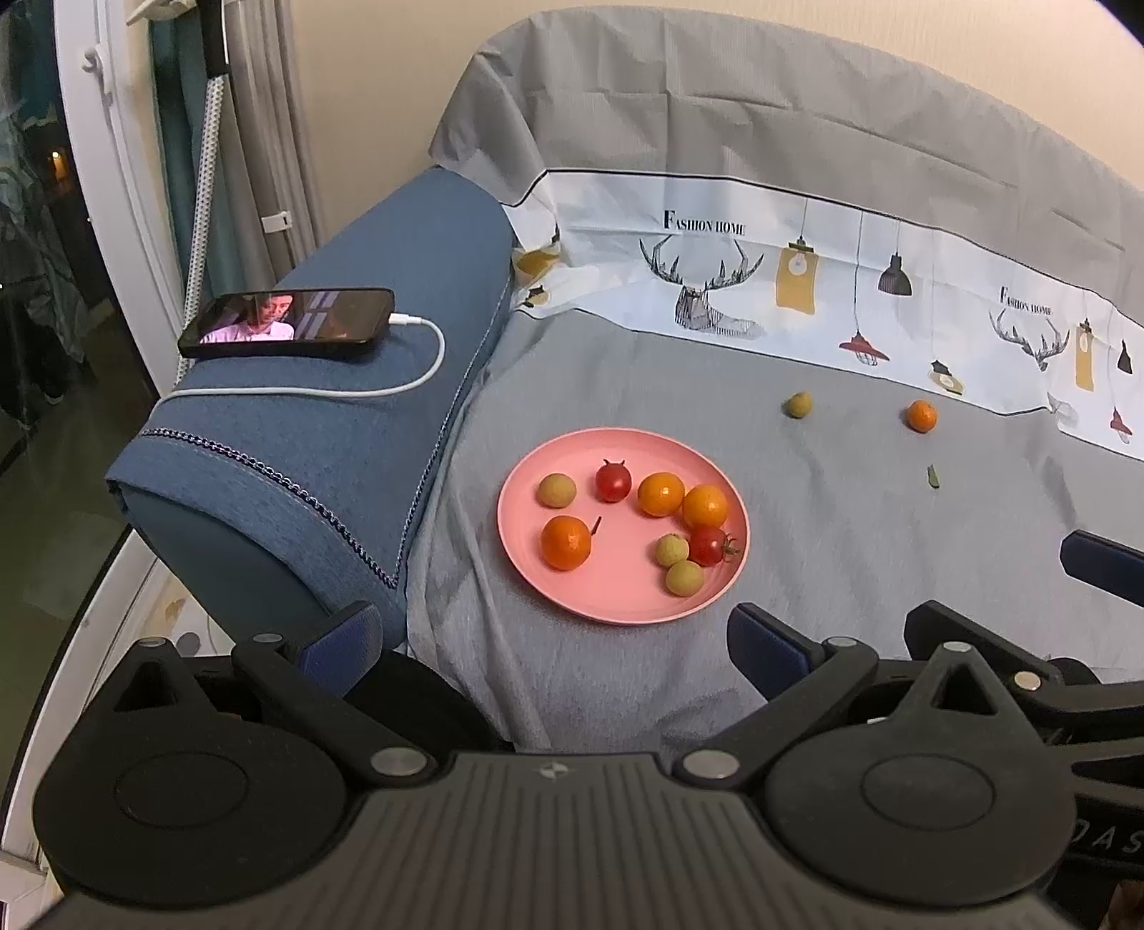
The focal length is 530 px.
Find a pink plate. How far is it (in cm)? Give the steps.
Location: (617, 586)
Endpoints: (498, 526), (748, 526)
Size in pixels = 748 - 498 = 250 px
Actual size ≈ 19.6 cm
Depth = focal length · actual size / size in pixels = 530 · 19.6 / 250 = 41.6 cm
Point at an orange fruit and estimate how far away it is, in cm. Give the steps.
Location: (661, 492)
Endpoints: (638, 494), (683, 494)
Size in pixels = 683 - 638 = 45 px
Actual size ≈ 3.7 cm
Depth = focal length · actual size / size in pixels = 530 · 3.7 / 45 = 43.6 cm
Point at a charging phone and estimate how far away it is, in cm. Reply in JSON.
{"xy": [335, 324], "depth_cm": 33.2}
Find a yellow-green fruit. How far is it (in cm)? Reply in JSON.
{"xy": [558, 488], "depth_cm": 42.7}
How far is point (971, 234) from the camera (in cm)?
59.7
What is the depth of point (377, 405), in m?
0.335
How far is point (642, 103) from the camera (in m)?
0.599
